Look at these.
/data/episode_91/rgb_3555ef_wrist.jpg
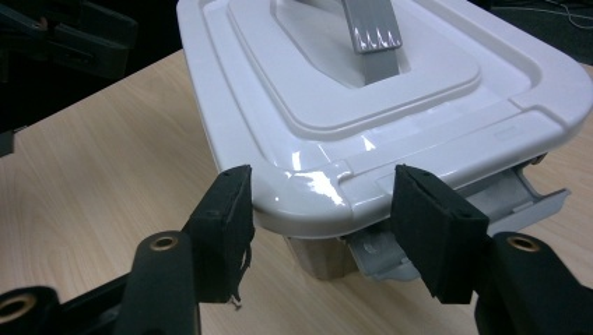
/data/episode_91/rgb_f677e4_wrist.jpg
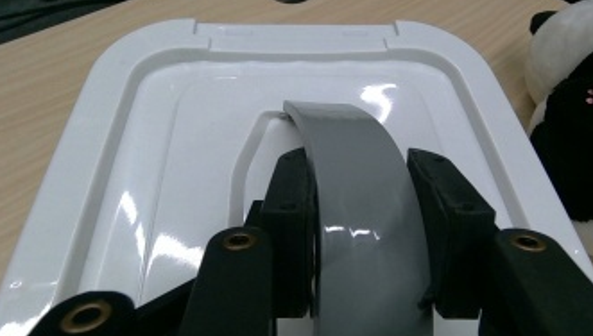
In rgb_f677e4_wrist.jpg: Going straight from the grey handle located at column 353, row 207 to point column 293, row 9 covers 37.2 cm.
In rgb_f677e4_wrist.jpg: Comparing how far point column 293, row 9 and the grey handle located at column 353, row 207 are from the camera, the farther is point column 293, row 9.
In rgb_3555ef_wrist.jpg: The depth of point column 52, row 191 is 30.0 cm.
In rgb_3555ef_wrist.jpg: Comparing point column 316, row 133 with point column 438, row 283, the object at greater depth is point column 316, row 133.
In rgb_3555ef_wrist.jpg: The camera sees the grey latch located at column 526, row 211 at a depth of 10.9 cm.
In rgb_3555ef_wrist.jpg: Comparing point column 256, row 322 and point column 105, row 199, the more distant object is point column 105, row 199.
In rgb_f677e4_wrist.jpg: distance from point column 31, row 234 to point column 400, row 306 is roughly 9.4 cm
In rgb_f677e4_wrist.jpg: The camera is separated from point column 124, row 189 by 12.9 cm.
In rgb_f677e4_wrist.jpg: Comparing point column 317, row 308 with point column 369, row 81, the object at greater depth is point column 369, row 81.
